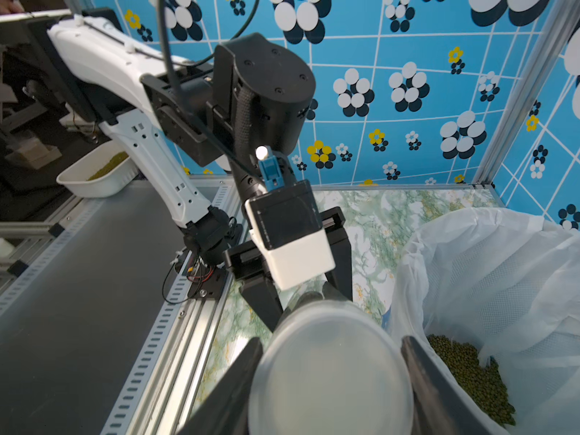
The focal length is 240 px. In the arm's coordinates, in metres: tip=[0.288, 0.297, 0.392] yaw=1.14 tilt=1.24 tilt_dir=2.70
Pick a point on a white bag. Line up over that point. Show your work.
White bag: pixel (507, 283)
Going straight down, the gripper lands at: (325, 351)
Gap right in the image ~ 0.261 m
Gap up in the image ~ 0.145 m
Image right, in the arm's axes = (cos(yaw), sin(yaw)) = (cos(1.14), sin(1.14)) = (0.418, 0.909)
Image up, in the arm's axes = (-sin(yaw), cos(yaw)) = (-0.909, 0.418)
Move = gap right * image right + gap up * image up = 0.261 * (0.418, 0.909) + 0.145 * (-0.909, 0.418) = (-0.023, 0.298) m
Goal = tip + move = (0.288, 0.297) + (-0.023, 0.298) = (0.265, 0.595) m
Length of the move = sqrt((-0.023)**2 + 0.298**2) = 0.299 m
Lined up already (within 0.02 m)? 0.299 >= 0.02, so no
